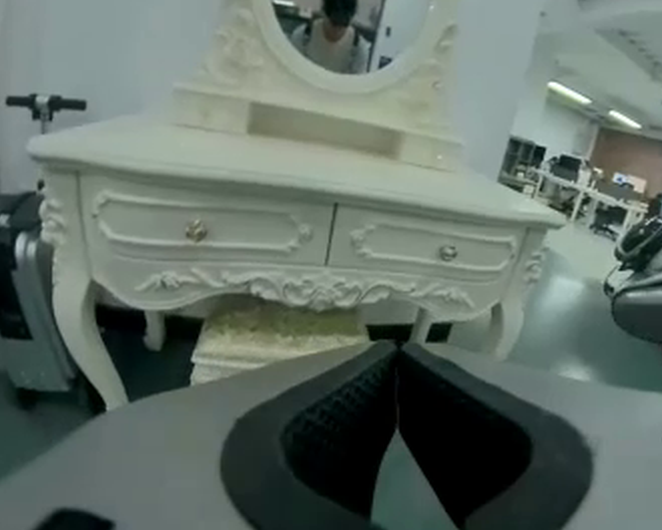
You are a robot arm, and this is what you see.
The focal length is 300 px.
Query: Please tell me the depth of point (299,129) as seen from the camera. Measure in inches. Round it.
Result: 26 in.
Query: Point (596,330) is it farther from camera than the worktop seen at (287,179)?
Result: Yes.
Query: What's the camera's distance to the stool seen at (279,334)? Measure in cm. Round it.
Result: 62 cm.
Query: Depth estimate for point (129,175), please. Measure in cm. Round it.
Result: 37 cm.
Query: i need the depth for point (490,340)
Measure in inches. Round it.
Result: 27 in.
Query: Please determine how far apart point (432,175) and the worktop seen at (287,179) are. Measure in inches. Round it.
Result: 14 in.
